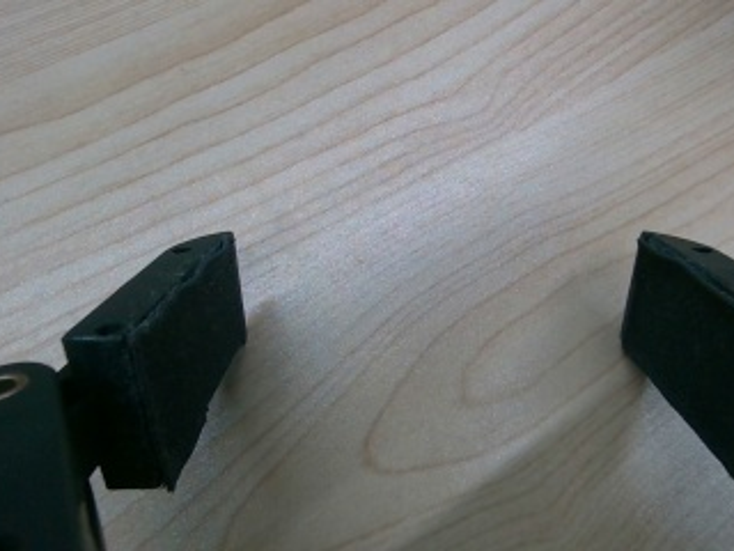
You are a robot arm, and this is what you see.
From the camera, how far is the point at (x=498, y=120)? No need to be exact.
12 centimetres
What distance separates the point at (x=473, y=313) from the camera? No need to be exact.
10 centimetres
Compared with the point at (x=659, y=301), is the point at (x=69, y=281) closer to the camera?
nope
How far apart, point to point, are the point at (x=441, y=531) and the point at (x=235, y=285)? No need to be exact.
6 centimetres
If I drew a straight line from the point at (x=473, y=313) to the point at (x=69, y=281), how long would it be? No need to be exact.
9 centimetres
